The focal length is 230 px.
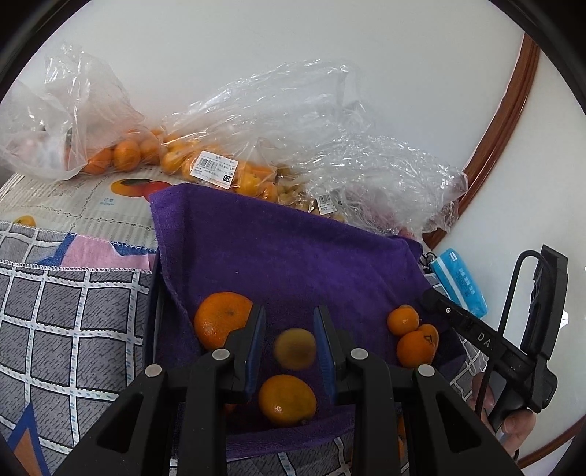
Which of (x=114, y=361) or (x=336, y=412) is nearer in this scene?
(x=114, y=361)

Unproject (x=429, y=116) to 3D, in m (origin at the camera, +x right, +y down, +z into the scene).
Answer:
(0.309, -0.303, 0.354)

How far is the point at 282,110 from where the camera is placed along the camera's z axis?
256 mm

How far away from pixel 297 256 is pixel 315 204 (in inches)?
3.66

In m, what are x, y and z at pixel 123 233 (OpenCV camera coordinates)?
(-0.144, -0.019, 0.158)

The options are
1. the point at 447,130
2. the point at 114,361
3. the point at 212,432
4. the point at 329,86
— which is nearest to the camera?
the point at 212,432

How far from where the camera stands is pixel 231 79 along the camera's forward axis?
24.8 centimetres

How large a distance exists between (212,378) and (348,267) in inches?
9.00

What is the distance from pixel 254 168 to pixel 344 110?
0.652 feet

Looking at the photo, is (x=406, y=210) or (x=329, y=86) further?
(x=406, y=210)

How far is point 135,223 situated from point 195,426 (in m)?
0.190

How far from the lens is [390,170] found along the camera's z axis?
0.283 metres

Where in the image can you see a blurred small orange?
(295, 348)

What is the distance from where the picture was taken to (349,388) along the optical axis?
0.207ft

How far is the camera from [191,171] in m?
0.243

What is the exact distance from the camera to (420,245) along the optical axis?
0.341 m

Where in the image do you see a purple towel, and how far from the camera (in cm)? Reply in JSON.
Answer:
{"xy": [286, 252], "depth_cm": 23.3}

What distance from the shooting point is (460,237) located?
534 millimetres

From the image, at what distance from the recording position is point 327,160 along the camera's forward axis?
295mm

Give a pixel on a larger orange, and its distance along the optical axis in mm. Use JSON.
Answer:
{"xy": [222, 319], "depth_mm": 119}
